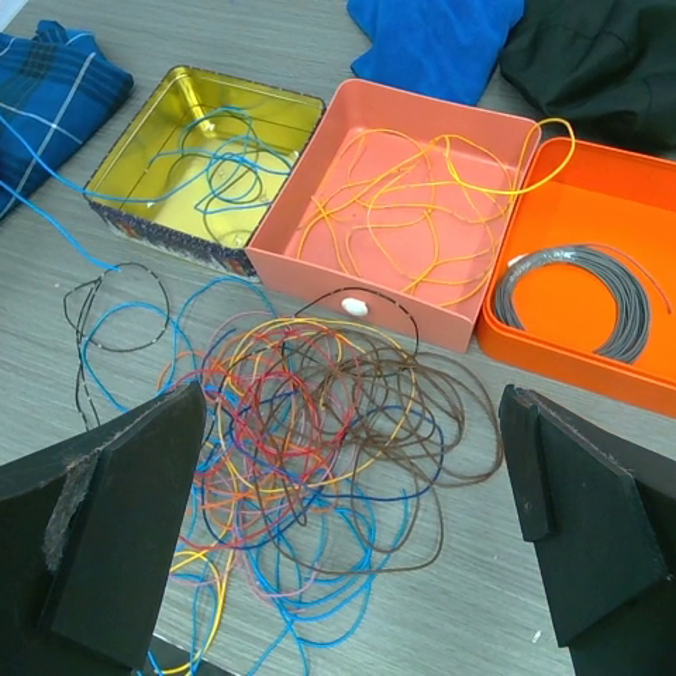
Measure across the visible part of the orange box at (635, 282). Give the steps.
Physical span ≈ 19.4 cm
Opposite edges: (603, 394), (670, 162)
Apparent span = √((670 - 603)² + (394 - 162)²) = 241 px
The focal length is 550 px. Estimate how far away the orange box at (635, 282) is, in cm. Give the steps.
Distance = focal length × physical span / apparent span = 550 × 19.4 / 241 = 44.3 cm
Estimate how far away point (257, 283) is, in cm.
48.5
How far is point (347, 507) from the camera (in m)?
0.404
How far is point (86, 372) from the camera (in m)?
0.467
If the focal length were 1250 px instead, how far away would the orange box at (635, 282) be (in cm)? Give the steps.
Distance = focal length × physical span / apparent span = 1250 × 19.4 / 241 = 100.6 cm
